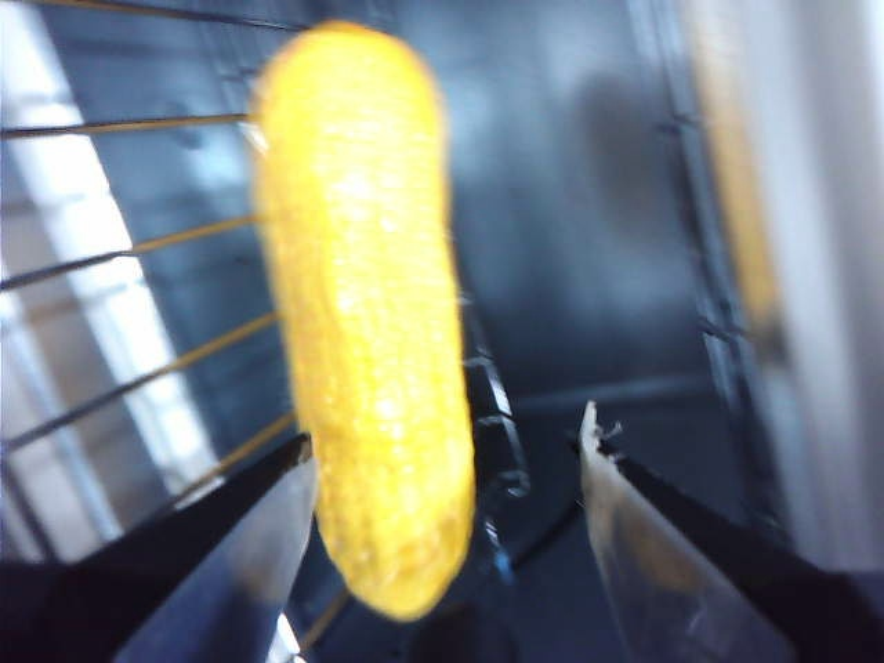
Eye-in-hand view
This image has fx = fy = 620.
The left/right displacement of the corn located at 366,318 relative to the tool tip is 1.7 centimeters to the left.
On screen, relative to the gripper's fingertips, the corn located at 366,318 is higher.
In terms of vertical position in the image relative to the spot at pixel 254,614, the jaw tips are further up.
